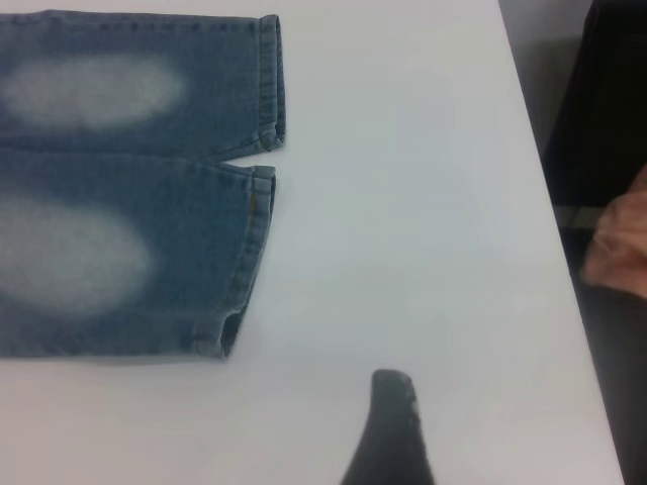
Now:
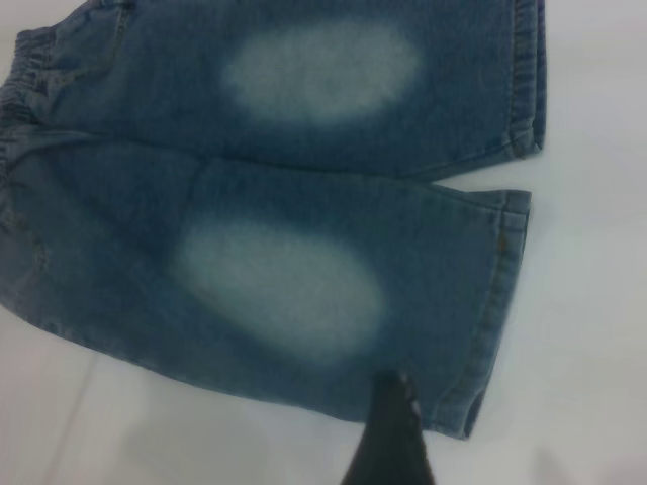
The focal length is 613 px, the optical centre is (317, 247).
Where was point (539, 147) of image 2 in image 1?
[281, 141]
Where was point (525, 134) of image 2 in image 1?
[269, 132]
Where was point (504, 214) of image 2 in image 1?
[254, 179]
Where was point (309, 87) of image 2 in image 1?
[83, 101]
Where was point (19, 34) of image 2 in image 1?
out of view
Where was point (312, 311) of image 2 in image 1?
[78, 273]
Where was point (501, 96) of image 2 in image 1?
[251, 109]
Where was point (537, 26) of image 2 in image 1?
[276, 66]
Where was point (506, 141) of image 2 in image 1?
[256, 138]
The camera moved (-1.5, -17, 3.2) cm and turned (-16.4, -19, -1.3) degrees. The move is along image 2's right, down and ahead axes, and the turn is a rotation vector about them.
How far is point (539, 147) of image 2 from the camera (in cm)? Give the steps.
In image 1: (281, 141)
Lens distortion: small
With the camera's turn undone = (281, 141) rotated by (16.4, 19, 1.3) degrees = (502, -63)
Shift in y = -63 - 147 = -210 px
Pixels from centre = -63 - 247 = -310 px
Depth = (focal length * move down - pixels from centre * move ahead) / shift = (613 * (-17) - (-310) * 3.2) / (-210) = (-10421 - (-992)) / (-210) = -9429 / (-210) = 44.9 cm
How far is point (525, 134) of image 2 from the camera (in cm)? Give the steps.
In image 1: (269, 132)
Lens distortion: small
With the camera's turn undone = (269, 132) rotated by (16.4, 19, 1.3) degrees = (489, -73)
Shift in y = -73 - 134 = -207 px
Pixels from centre = -73 - 247 = -320 px
Depth = (focal length * move down - pixels from centre * move ahead) / shift = (613 * (-17) - (-320) * 3.2) / (-207) = (-10421 - (-1024)) / (-207) = -9397 / (-207) = 45.4 cm
